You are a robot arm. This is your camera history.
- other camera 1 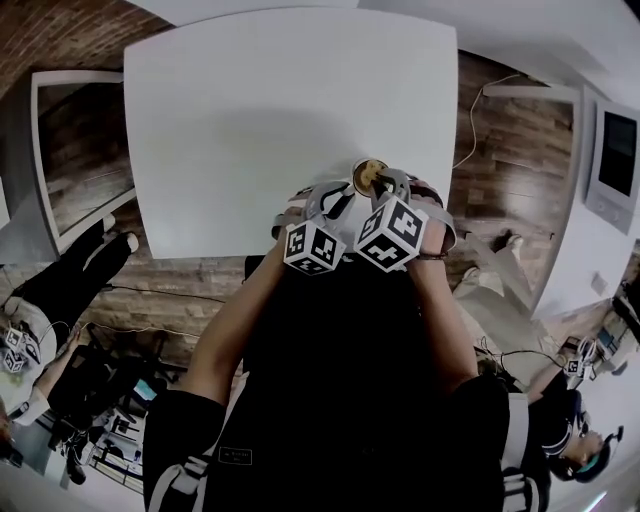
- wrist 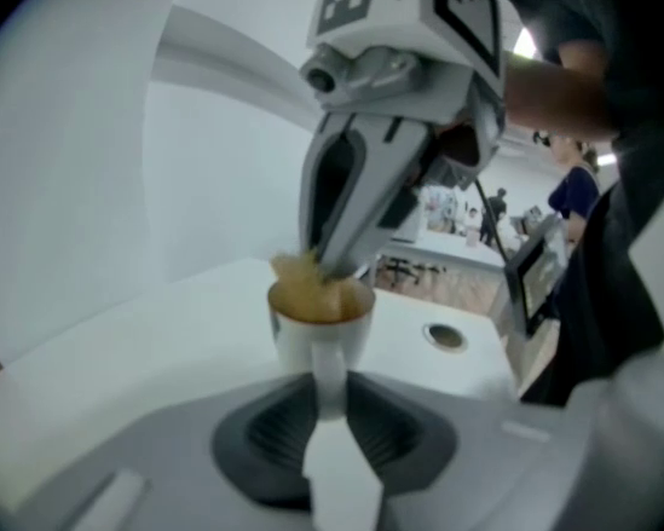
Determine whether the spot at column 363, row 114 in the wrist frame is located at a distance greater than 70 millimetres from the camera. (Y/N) Y.
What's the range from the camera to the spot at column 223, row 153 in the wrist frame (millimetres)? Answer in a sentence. The depth of the spot at column 223, row 153 in the wrist frame is 533 millimetres.
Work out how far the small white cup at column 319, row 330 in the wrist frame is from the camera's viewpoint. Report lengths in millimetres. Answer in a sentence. Along the camera's viewing axis, the small white cup at column 319, row 330 in the wrist frame is 113 millimetres out.
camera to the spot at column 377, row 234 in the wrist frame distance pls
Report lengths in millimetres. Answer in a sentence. The distance from the camera to the spot at column 377, row 234 in the wrist frame is 105 millimetres.
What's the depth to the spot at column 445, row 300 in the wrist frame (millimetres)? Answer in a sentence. Measured from the camera, the spot at column 445, row 300 in the wrist frame is 2104 millimetres away.
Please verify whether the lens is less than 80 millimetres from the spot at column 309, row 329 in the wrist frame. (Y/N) N.
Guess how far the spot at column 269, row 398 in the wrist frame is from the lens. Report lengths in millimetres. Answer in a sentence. The spot at column 269, row 398 in the wrist frame appears at a camera distance of 66 millimetres.
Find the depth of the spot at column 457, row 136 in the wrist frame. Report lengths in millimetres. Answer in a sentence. The spot at column 457, row 136 in the wrist frame appears at a camera distance of 92 millimetres.
